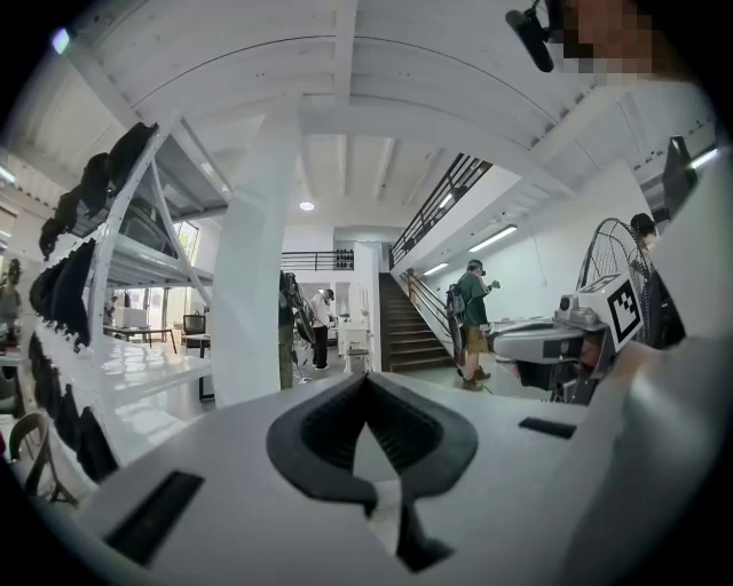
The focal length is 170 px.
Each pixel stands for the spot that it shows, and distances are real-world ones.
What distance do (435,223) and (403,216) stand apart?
3794 mm

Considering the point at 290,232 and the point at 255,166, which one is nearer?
the point at 255,166

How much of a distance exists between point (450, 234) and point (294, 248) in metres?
5.347

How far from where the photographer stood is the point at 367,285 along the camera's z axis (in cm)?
298.5

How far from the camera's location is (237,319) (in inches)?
22.16

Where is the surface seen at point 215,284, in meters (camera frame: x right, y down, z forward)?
(-0.591, -0.025, 0.561)

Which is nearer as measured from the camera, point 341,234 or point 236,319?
point 236,319

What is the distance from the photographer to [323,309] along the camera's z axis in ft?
10.093

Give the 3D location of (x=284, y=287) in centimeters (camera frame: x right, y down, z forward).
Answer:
(-88.0, -3.2, 179.5)

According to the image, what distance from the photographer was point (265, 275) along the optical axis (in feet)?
2.204

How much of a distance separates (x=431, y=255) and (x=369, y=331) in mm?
2496

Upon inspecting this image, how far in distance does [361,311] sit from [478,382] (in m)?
2.118

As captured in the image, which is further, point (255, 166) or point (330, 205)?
point (330, 205)

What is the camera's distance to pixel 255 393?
1.753ft

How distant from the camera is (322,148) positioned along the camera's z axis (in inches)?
160.31

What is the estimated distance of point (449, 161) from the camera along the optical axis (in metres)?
4.533

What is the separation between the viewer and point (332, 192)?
20.169 ft

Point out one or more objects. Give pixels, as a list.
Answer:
- staircase [408,326]
- hall [472,315]
